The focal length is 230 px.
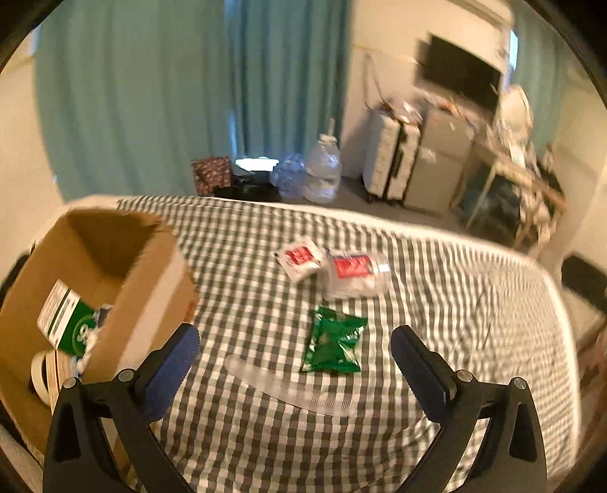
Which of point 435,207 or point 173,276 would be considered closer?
point 173,276

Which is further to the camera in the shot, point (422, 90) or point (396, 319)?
point (422, 90)

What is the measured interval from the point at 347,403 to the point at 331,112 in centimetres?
192.3

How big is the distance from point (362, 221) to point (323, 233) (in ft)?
0.296

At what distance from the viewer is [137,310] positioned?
16.1cm

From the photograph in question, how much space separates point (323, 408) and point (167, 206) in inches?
17.28

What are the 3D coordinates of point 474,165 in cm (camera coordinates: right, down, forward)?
(150.1, -77.6, 139.5)

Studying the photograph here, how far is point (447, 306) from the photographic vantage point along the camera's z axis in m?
0.301

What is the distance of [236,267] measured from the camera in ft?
1.129

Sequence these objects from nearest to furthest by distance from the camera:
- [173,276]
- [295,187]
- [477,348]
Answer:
[173,276], [477,348], [295,187]

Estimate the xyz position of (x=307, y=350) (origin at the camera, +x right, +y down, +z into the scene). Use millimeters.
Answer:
(15, 113, 271)

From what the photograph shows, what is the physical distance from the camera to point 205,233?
1.252ft

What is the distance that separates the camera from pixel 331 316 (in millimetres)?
289

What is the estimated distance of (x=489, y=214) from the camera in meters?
1.345

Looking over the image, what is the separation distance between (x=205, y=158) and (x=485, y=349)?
180.8 centimetres

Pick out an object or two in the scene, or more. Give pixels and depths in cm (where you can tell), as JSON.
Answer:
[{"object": "red-and-white sachet", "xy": [300, 258], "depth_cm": 35.2}, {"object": "clear curved plastic strip", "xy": [285, 383]}, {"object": "green packet", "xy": [334, 339], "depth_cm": 25.9}, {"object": "red label", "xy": [352, 266], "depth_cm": 28.9}, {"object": "cardboard box", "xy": [125, 266], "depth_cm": 27.3}, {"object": "tape roll", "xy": [46, 374]}]

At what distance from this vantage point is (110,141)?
0.612 metres

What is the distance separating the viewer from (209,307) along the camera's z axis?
305mm
